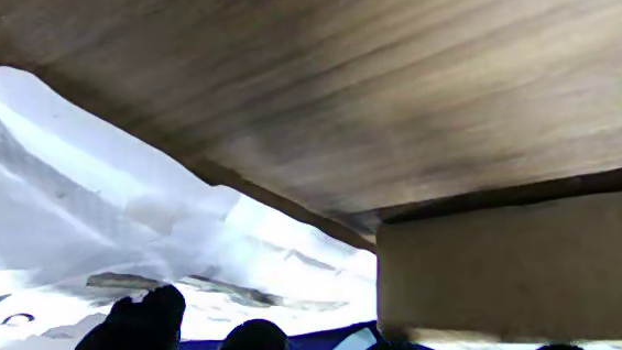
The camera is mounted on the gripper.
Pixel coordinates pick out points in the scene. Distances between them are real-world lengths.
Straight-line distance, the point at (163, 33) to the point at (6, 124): 31 mm.
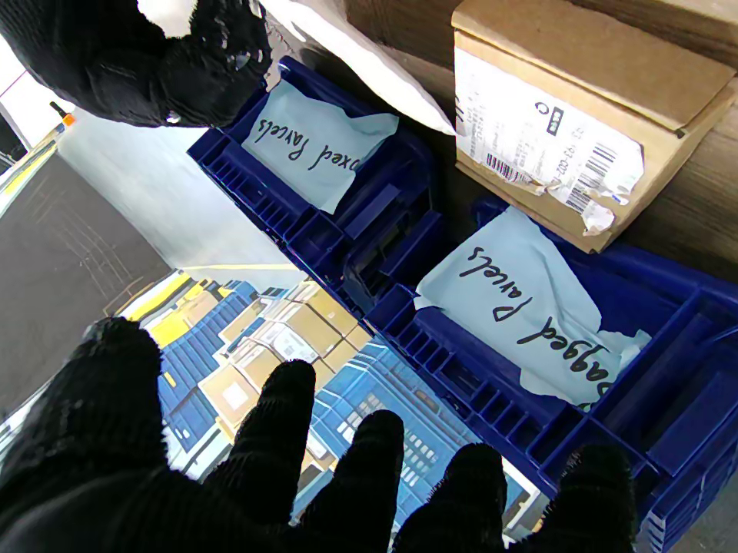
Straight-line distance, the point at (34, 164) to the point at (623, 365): 1197 mm.
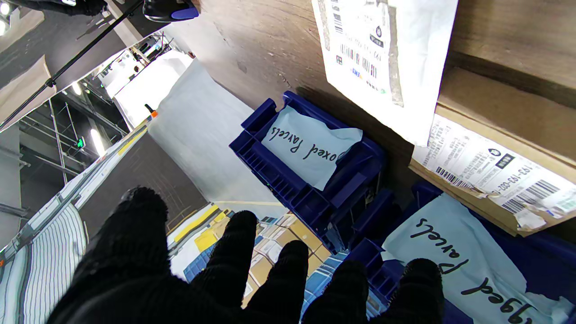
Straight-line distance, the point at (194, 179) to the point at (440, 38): 780 mm.
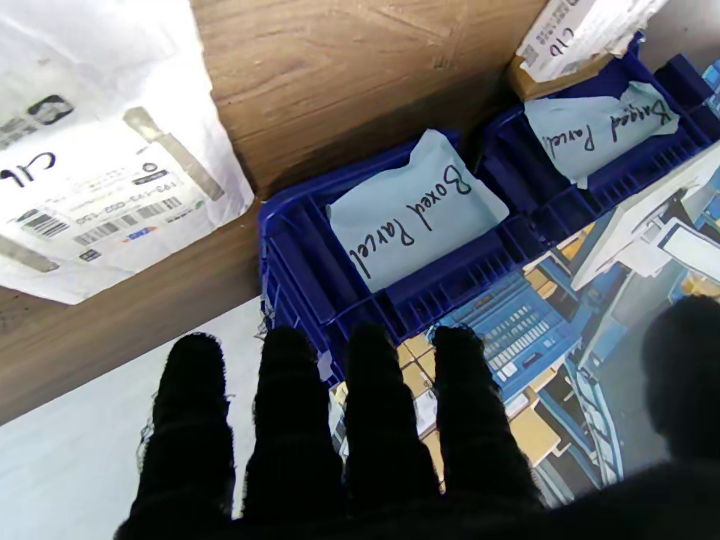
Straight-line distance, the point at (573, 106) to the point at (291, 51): 315 mm.
